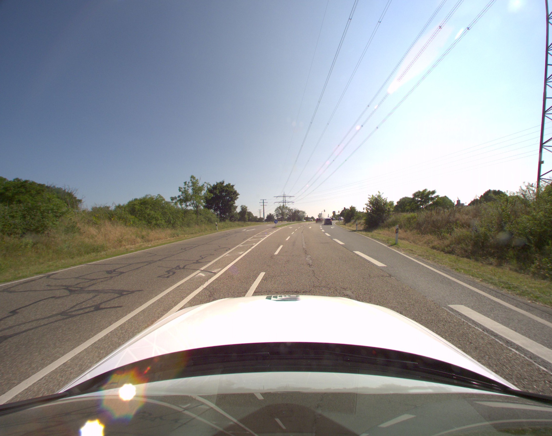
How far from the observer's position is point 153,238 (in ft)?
52.6

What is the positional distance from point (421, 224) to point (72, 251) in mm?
21557

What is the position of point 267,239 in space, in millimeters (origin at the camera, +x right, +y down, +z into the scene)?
(-948, 1662, 15579)

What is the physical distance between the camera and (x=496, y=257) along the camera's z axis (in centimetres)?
745

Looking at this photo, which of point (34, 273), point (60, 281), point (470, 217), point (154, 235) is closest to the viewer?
point (60, 281)

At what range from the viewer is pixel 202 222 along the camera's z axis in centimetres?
2905

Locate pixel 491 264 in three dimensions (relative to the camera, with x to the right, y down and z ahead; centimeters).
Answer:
(725, 163, 707)

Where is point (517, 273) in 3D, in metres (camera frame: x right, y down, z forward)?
(6.45, 1.51, 5.60)

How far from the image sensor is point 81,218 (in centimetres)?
1298

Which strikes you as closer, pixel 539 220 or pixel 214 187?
pixel 539 220

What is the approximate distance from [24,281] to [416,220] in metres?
22.6

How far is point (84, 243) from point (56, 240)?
1.00m

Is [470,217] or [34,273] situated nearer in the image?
[34,273]

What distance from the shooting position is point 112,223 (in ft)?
47.7

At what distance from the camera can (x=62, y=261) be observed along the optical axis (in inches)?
328

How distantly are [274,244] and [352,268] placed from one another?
6.56 meters

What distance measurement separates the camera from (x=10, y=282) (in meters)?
5.28

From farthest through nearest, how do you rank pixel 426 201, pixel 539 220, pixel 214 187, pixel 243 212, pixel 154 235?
pixel 426 201 → pixel 243 212 → pixel 214 187 → pixel 154 235 → pixel 539 220

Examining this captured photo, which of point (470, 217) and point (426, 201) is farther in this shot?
point (426, 201)

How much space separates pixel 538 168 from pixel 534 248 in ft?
62.0

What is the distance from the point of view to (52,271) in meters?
6.31

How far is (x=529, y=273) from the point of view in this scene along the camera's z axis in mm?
5818

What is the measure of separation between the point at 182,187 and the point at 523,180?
2919cm
